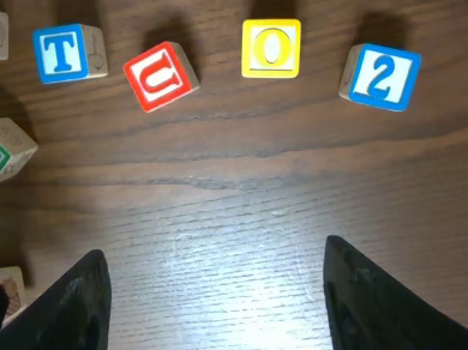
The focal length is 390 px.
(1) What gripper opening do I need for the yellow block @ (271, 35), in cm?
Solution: 2.9 cm
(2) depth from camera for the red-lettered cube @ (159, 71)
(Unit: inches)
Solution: 8.4 in
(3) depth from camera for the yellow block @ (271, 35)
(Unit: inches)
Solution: 7.9 in
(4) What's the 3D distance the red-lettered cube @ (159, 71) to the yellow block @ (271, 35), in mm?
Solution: 63 mm
